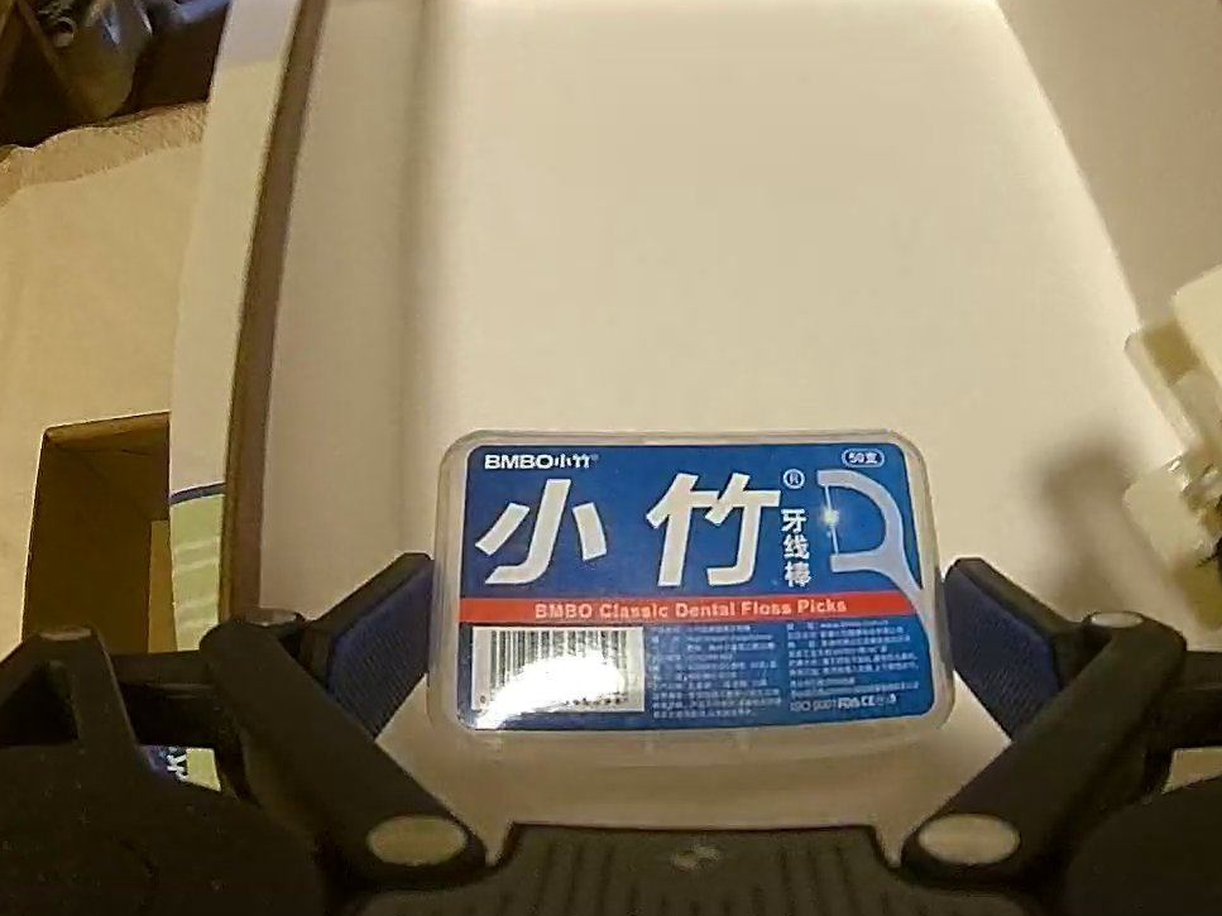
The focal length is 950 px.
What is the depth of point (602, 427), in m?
0.27
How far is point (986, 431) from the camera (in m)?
0.27
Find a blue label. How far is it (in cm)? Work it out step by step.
Location: (728, 585)
Endpoints: (459, 587), (928, 584)
Size in pixels = sqrt((928 - 459)**2 + (587 - 584)**2) = 469 px
Real size ~ 7.3 cm
Distance from the camera = focal length * real size / size in pixels = 950 * 7.3 / 469 = 14.8 cm
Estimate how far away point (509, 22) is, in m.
0.34
